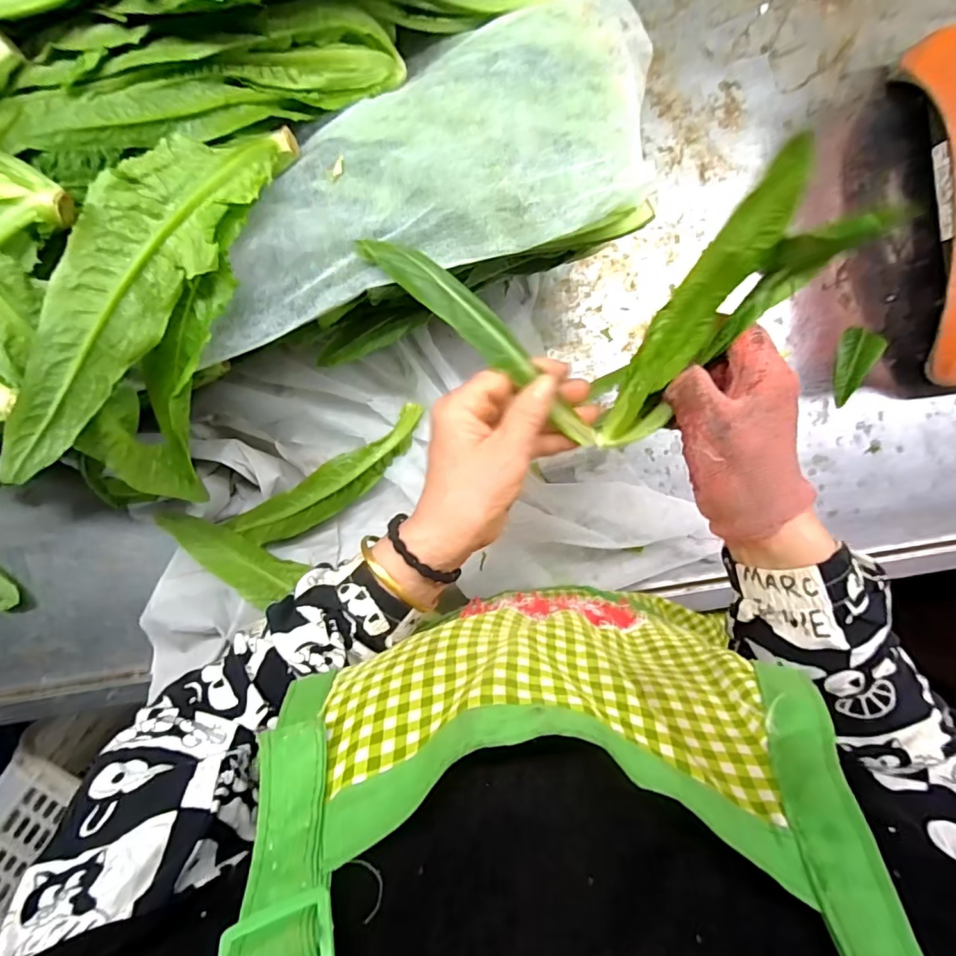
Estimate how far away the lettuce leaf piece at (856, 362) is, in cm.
47.0
